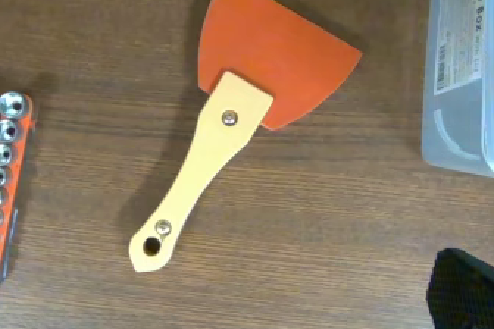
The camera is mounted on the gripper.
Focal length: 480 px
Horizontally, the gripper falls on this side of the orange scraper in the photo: left
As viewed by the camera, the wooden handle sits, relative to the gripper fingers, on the right.
